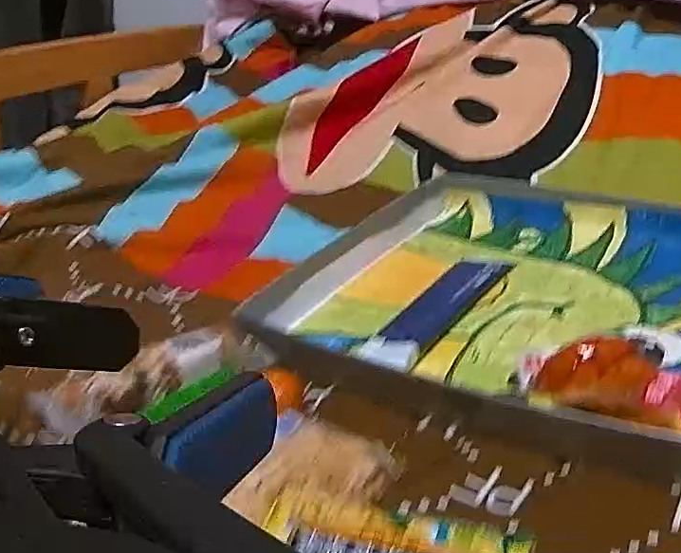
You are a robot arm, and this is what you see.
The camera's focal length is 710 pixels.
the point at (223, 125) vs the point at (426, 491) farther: point at (223, 125)
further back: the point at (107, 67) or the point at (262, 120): point at (107, 67)
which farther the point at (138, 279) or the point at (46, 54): point at (46, 54)
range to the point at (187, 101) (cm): 87.3
